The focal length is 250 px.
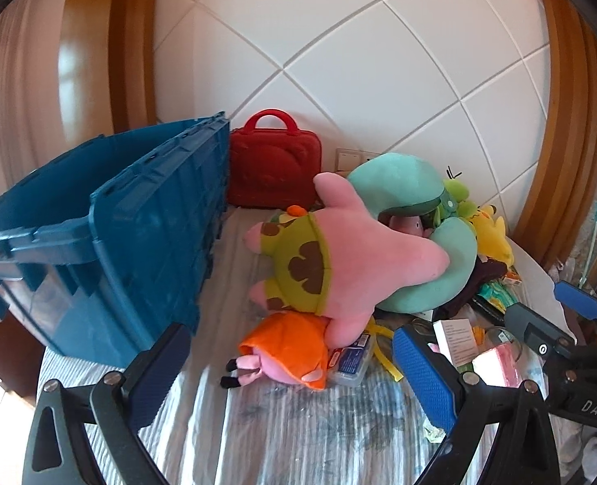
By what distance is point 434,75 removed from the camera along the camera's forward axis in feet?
1.930

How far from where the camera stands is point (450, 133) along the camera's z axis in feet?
2.273

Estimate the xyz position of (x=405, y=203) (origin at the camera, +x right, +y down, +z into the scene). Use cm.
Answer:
(18.5, -6.8, 40.0)

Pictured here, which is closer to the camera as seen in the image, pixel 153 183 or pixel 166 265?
pixel 153 183

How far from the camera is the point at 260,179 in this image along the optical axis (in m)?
0.681

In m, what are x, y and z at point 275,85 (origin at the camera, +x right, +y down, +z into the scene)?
(-0.065, -0.489, 0.667)

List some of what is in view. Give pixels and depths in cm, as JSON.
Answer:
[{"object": "teal neck pillow", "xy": [412, 206], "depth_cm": 40.0}, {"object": "blue crate", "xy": [98, 242], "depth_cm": 12.8}, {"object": "striped cloth", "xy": [290, 446], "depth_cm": 24.6}, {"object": "pink starfish plush", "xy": [351, 259], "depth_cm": 29.2}, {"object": "red toy case", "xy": [275, 161], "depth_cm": 65.7}, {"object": "orange-dressed pink pig plush", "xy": [285, 353], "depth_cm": 29.4}]

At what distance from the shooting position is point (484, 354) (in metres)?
0.266

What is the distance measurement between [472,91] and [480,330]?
0.766 meters

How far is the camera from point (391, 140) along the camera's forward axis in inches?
29.14

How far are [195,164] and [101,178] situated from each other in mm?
473

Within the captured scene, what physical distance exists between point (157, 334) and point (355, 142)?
76.5 centimetres

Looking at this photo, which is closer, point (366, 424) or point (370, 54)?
point (366, 424)

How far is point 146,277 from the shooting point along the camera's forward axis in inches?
7.43

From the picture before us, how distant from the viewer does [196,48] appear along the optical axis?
0.582m

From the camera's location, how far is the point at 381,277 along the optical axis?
11.66 inches

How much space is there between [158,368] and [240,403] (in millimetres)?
285

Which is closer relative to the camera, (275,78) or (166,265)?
(166,265)
